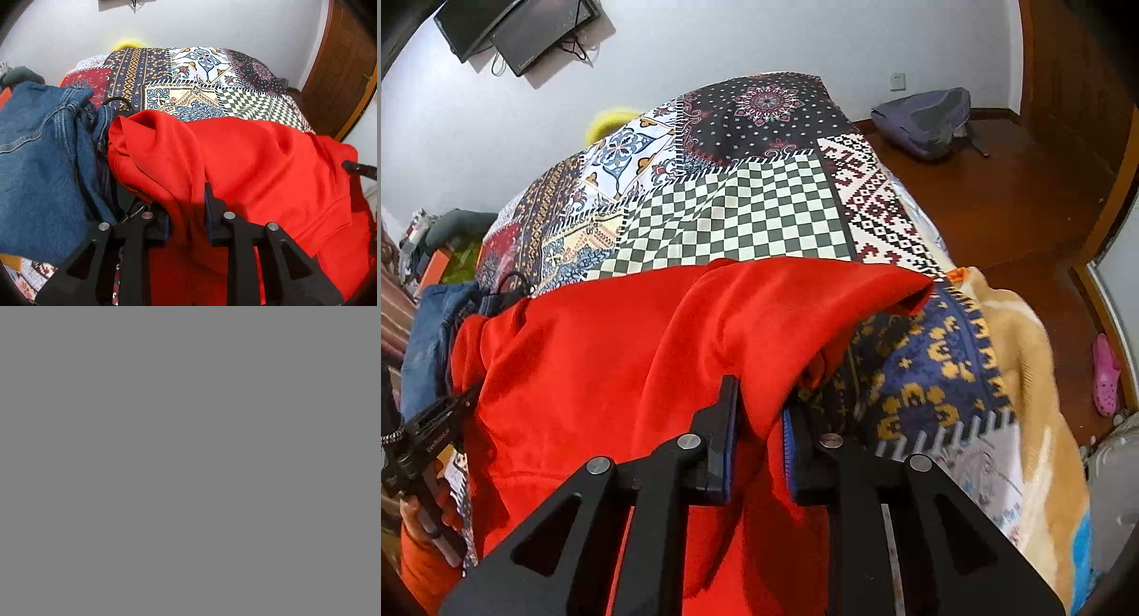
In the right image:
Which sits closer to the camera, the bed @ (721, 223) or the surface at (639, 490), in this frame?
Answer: the surface at (639, 490)
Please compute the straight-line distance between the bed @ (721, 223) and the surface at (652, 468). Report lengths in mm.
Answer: 271 millimetres
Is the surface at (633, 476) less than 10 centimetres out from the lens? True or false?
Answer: true
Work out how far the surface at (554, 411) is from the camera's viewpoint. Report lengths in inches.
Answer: 6.2 inches
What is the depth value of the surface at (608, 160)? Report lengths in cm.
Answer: 36.5 centimetres
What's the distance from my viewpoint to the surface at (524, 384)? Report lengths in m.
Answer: 0.174 metres
